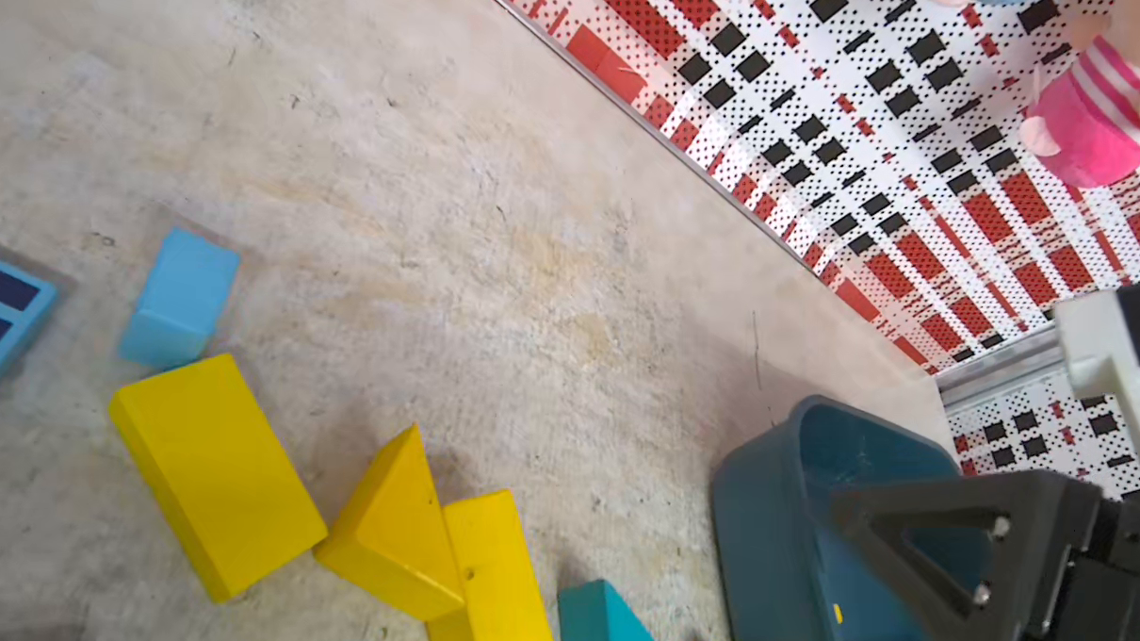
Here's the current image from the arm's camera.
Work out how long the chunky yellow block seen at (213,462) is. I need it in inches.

That's around 2.4 inches.

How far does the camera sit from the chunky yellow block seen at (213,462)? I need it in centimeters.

I'd say 17.9 centimeters.

